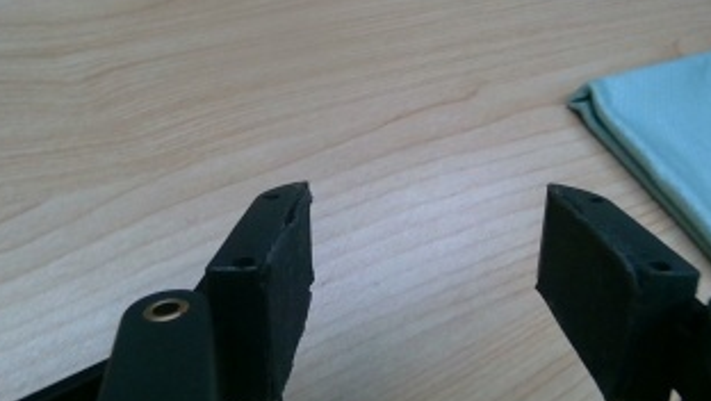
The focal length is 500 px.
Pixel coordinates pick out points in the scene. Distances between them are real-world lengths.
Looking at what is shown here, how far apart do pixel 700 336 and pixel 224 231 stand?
11.9cm

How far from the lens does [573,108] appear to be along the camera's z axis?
20.6cm

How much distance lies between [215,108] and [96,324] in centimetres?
8.1

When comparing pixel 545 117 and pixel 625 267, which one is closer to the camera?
pixel 625 267

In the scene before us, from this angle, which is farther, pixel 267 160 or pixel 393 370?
pixel 267 160

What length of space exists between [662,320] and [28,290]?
14.1cm

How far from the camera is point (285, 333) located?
0.261 ft

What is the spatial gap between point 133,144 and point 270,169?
4.4 cm

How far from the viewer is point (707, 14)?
275 millimetres

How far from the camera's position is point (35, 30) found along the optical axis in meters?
0.185

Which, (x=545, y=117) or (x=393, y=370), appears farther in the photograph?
(x=545, y=117)

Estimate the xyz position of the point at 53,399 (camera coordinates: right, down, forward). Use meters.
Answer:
(-0.038, 0.025, 0.063)

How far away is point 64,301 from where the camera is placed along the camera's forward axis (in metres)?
0.129

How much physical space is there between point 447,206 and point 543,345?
5.2 centimetres

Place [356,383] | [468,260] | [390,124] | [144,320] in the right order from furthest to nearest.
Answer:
1. [390,124]
2. [468,260]
3. [356,383]
4. [144,320]

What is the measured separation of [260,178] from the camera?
160mm

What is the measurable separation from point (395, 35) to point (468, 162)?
0.243ft

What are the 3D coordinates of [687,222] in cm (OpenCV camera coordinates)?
(12.1, 0.8, 17.4)

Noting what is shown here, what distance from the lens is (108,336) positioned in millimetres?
126

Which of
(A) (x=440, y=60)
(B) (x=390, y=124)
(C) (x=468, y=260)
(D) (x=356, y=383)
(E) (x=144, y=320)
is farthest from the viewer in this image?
(A) (x=440, y=60)

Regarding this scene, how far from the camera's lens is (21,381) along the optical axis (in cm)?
11.7

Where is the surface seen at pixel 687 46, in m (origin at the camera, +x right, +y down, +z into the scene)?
(0.175, -0.081, 0.250)

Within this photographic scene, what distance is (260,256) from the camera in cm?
7.3
